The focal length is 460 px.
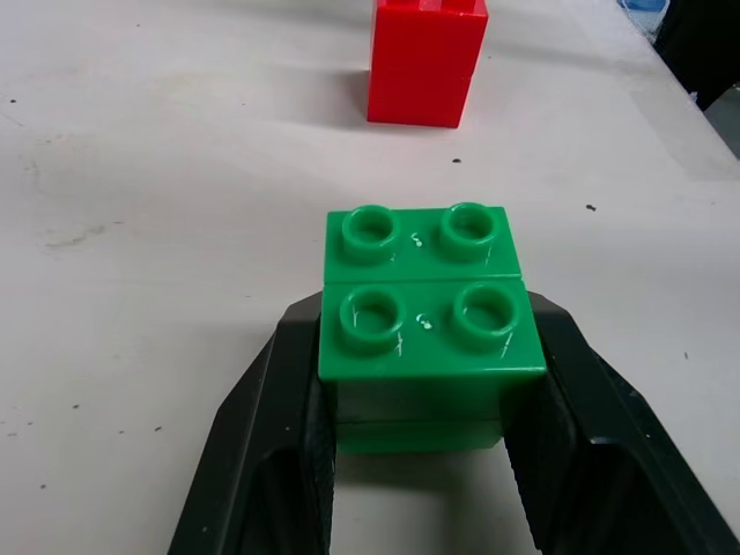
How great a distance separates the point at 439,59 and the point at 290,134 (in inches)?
2.13

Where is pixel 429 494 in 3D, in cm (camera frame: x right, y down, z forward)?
(1.1, 3.9, 8.3)

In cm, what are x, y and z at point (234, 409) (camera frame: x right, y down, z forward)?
(-2.0, 1.9, 6.6)

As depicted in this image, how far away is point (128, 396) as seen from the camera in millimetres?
97

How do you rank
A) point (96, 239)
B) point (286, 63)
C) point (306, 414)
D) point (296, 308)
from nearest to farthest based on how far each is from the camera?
point (306, 414) → point (296, 308) → point (96, 239) → point (286, 63)

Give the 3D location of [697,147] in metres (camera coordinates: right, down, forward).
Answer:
(0.122, -0.049, 0.167)

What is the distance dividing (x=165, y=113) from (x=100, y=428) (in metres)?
0.111

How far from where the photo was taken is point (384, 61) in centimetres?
14.3

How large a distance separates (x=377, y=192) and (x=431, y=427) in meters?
0.080

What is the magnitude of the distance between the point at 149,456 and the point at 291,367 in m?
0.043

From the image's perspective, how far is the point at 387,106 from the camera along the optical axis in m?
0.156

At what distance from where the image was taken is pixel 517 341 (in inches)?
2.73

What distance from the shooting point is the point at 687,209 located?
145 millimetres

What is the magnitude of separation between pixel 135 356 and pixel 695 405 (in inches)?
4.95

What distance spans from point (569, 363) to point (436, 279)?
0.024 m

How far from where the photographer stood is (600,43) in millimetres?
211

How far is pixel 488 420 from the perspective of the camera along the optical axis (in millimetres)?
80

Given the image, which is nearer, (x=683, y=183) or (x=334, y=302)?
(x=334, y=302)

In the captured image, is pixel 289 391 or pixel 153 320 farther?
pixel 153 320

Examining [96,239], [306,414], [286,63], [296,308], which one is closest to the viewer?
[306,414]

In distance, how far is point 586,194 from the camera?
0.476 ft

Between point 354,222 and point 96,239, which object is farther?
point 96,239

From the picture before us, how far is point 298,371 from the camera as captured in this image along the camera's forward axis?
0.069m
